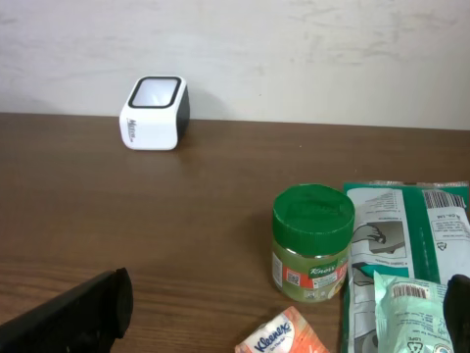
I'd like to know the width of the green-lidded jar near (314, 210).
6.0 centimeters wide.
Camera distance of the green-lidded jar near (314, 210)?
Approximately 25.1 centimeters.
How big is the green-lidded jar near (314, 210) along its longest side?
9.8 centimeters end to end.
